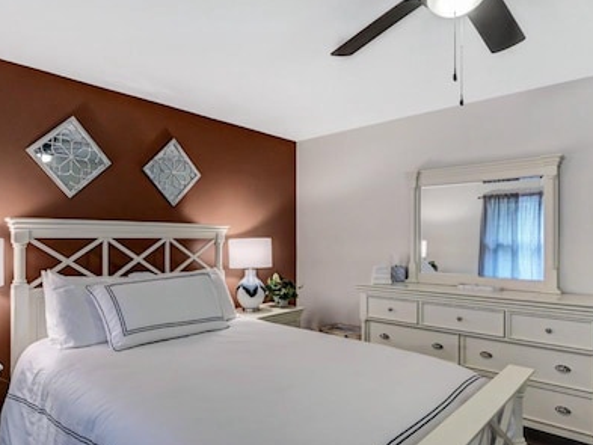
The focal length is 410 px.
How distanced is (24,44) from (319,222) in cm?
298

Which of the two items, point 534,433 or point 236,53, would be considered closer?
point 236,53

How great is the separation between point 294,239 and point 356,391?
293 cm

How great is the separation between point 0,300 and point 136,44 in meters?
1.72

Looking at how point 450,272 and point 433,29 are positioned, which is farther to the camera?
point 450,272

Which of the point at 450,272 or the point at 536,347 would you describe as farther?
the point at 450,272

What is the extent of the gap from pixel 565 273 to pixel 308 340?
1957 mm

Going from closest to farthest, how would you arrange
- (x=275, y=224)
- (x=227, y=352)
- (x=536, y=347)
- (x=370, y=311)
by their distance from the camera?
1. (x=227, y=352)
2. (x=536, y=347)
3. (x=370, y=311)
4. (x=275, y=224)

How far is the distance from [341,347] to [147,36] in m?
1.98

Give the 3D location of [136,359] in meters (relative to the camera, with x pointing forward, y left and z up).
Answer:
(1.87, 0.77, -0.66)

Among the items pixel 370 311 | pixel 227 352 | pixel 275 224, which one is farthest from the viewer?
pixel 275 224

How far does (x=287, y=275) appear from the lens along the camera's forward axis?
4379 millimetres

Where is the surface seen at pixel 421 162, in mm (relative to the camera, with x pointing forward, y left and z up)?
(3687, -1060, 526)

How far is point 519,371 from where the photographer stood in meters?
1.94

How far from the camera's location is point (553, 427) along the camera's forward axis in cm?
271

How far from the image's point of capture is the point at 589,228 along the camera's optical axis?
298cm

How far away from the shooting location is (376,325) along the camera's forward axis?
136 inches

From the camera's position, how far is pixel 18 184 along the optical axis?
235 cm

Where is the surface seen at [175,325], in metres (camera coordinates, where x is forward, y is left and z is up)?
(2.28, 0.71, -0.59)

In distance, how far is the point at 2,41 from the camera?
208 centimetres

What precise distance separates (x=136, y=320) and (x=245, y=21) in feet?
5.47

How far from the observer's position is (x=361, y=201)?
4.01m

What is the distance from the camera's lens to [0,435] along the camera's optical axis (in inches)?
76.7
